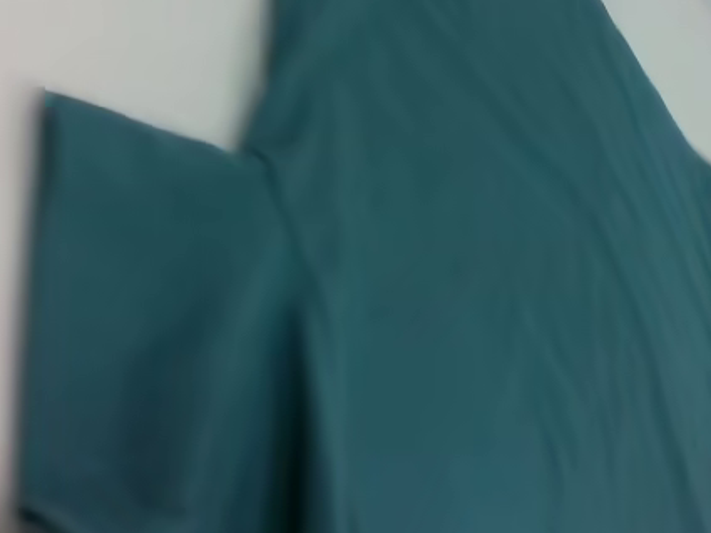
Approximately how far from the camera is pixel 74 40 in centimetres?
28.3

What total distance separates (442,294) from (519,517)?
91 mm

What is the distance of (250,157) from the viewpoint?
33.1cm

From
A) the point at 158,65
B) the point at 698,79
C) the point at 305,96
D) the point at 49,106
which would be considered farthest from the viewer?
the point at 698,79

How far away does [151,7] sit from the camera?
31.6 centimetres

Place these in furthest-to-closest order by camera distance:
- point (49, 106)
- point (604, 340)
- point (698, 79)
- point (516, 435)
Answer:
point (698, 79) > point (604, 340) > point (516, 435) > point (49, 106)

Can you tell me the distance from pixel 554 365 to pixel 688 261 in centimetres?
29.6

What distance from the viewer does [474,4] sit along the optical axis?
21.54 inches

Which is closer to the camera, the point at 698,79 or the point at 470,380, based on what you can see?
the point at 470,380

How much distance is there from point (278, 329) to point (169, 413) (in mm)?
57

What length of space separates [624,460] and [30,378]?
0.36m

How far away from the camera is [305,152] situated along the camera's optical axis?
1.167 ft

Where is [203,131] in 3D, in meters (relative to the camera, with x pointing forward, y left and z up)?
(0.320, 0.048, 0.043)

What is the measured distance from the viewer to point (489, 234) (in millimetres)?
471

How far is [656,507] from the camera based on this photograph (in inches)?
21.04

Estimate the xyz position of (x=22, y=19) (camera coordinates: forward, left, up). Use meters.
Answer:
(0.269, 0.088, 0.066)

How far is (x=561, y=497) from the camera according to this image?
446mm

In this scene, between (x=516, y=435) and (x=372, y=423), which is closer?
(x=372, y=423)

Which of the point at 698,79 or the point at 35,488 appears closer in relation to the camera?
the point at 35,488

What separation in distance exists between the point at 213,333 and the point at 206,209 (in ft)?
0.13

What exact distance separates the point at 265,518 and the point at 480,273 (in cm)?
19.5

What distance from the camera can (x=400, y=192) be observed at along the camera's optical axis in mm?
409

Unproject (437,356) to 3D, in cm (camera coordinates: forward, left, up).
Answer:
(38.5, -3.1, -3.4)
